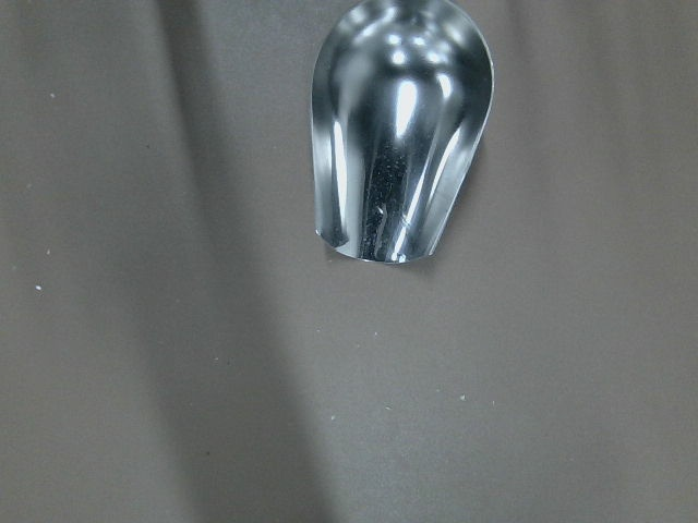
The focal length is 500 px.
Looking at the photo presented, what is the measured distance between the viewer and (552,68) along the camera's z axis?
299 millimetres

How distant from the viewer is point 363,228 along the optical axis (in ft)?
0.962

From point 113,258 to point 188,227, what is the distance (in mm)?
50

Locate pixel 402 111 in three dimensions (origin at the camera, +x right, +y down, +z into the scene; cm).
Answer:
(2.9, -8.2, 27.8)

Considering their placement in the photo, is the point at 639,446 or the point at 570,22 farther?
the point at 639,446

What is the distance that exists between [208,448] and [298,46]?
0.837 feet

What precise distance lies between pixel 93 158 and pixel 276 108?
0.116 metres

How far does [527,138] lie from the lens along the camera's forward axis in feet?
0.993

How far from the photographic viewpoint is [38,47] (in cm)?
30.2

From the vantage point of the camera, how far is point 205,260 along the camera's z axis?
0.311 m

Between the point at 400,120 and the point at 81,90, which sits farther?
the point at 81,90

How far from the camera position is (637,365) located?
0.313 metres

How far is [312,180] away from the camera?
0.307 metres

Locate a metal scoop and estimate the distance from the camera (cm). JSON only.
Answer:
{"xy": [397, 132], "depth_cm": 28.0}

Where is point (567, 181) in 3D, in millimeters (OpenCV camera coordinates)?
(131, -47, 304)

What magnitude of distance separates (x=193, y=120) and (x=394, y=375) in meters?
0.199

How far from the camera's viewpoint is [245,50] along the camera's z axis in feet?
0.988
